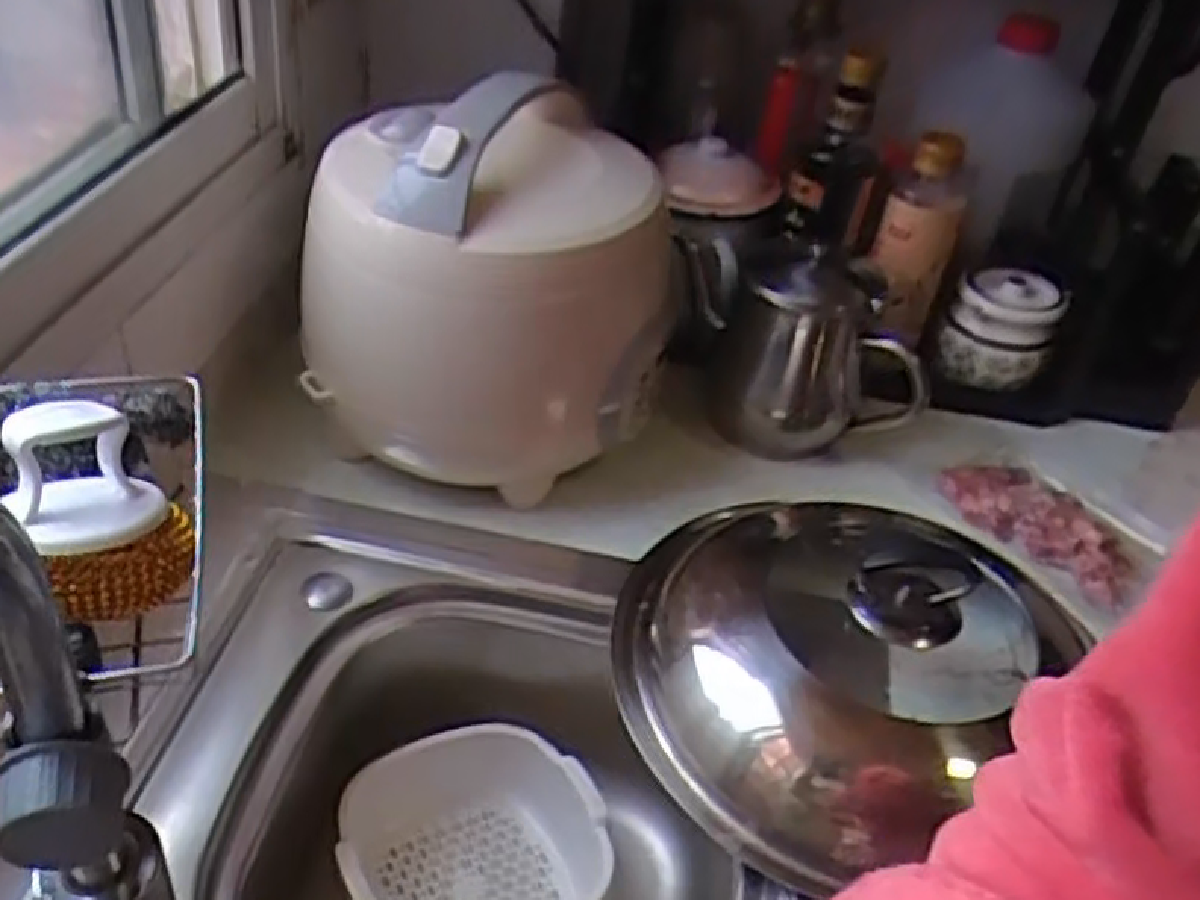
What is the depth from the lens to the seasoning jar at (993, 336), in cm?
87.8
